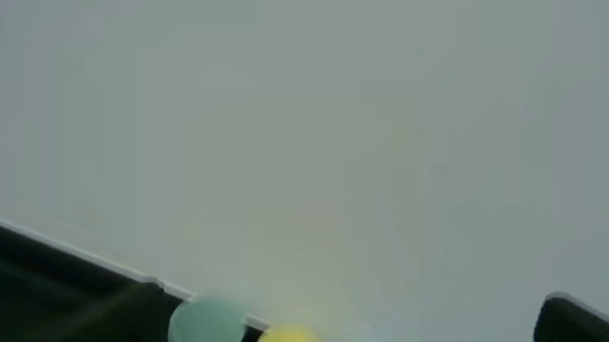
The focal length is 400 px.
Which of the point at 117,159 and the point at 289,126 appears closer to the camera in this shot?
the point at 289,126

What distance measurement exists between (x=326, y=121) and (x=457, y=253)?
0.595 feet

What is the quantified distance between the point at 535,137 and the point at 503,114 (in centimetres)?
3.6

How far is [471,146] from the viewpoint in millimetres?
350

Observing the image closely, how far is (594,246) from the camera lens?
35.5 cm

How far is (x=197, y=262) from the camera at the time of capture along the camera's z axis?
1.501ft

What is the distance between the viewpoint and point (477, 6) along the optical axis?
318 millimetres

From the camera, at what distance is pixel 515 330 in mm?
399

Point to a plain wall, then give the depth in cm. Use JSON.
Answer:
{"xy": [340, 114], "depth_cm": 36.6}

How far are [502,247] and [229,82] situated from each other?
11.97 inches

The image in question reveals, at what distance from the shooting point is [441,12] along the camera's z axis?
0.325 m

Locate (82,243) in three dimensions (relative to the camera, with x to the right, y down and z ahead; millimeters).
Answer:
(-273, 90, 506)

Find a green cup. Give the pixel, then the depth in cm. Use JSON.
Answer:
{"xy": [208, 329], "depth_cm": 44.0}

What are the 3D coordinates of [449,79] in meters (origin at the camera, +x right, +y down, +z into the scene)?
(0.124, -0.078, 0.338)

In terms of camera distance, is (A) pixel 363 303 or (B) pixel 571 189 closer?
(B) pixel 571 189

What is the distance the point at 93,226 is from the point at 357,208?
324 mm

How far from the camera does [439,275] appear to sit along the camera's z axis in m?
0.392

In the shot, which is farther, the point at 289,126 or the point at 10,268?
the point at 10,268

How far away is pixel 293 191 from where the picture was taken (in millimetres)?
395
